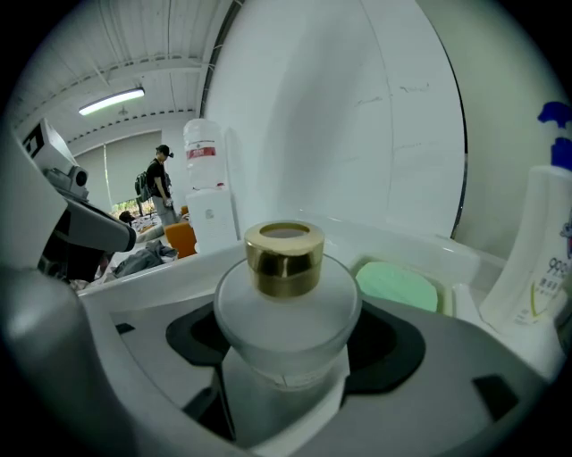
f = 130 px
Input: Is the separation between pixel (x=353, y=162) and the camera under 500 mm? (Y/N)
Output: Y
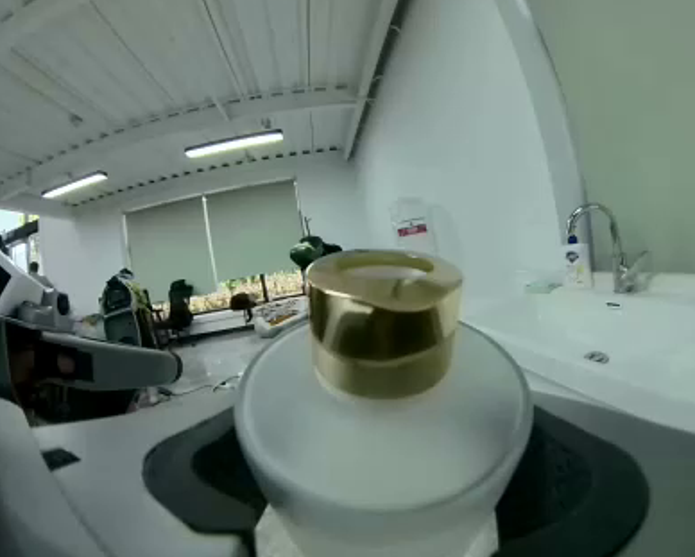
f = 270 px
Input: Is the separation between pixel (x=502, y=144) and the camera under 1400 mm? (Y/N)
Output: Y
